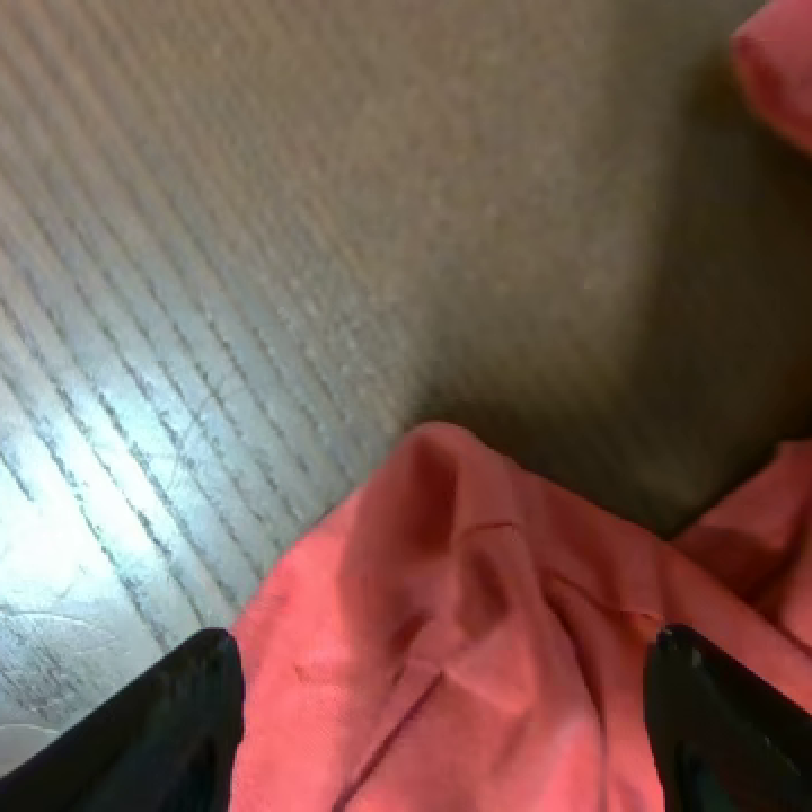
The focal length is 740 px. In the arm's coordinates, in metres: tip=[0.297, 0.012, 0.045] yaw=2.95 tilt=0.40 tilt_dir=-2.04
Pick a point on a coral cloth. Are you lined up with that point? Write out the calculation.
Coral cloth: at (447, 628)
Spot straight below the gripper: (417, 583)
Gap right in the image ~ 0.004 m
Gap up in the image ~ -0.006 m
Image right, in the arm's axes = (cos(yaw), sin(yaw)) = (cos(2.95), sin(2.95)) = (-0.982, 0.190)
Image up, in the arm's axes = (-sin(yaw), cos(yaw)) = (-0.190, -0.982)
Move = gap right * image right + gap up * image up = 0.004 * (-0.982, 0.190) + (-0.006) * (-0.190, -0.982) = (-0.003, 0.007) m
New position = tip + move = (0.297, 0.012) + (-0.003, 0.007) = (0.294, 0.019) m
Length of the move = sqrt((-0.003)**2 + 0.007**2) = 0.008 m
Lined up (within 0.02 m)? 0.008 < 0.02, so yes
